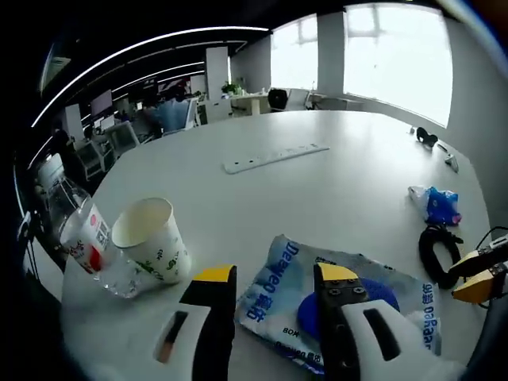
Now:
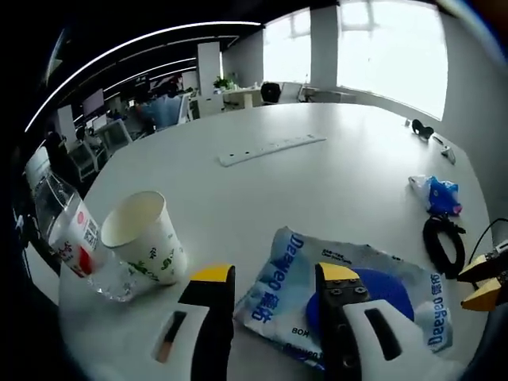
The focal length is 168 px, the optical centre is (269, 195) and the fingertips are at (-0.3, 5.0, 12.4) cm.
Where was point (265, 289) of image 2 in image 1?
[261, 291]
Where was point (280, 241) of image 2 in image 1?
[276, 248]
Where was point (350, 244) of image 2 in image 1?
[343, 253]
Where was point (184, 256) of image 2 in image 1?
[188, 258]
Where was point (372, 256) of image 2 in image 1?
[364, 265]
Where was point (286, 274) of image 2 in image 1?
[280, 278]
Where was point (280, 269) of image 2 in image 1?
[275, 273]
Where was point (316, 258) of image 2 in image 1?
[310, 264]
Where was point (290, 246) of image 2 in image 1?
[285, 253]
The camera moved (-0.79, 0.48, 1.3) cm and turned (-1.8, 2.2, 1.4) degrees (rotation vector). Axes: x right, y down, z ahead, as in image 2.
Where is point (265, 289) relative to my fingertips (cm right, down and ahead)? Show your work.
In image 1: (261, 291)
Lens distortion: too large to triangulate
Depth by eye ≈ 12.9 cm
Right of the camera ≈ -0.4 cm
Down from the camera ≈ 8.1 cm
Offset = (right, down, depth) − fingertips = (-0.4, 8.1, 12.9) − (-0.3, 5.0, 12.4) = (-0.1, 3.1, 0.5) cm
Between the fingers? no
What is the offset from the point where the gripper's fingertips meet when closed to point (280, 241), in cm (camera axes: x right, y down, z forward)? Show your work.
In image 1: (276, 248)
Lens distortion: small
Corrected for the turn = (276, 248) rotated by (1.8, -2.2, -1.4) degrees = (271, 242)
Parallax in x = 271 − 280 = -9 px, too small to triangulate
Depth by eye ≈ 15.6 cm
Right of the camera = (x − centre x) × depth / focal length = (280 − 269) × 15.6 / 168 = 1.0 cm
Down from the camera = (y − centre y) × depth / focal length = (241 − 195) × 15.6 / 168 = 4.3 cm
Offset = (right, down, depth) − fingertips = (1.0, 4.3, 15.6) − (-0.3, 5.0, 12.4) = (1.3, -0.7, 3.2) cm
Between the fingers? no
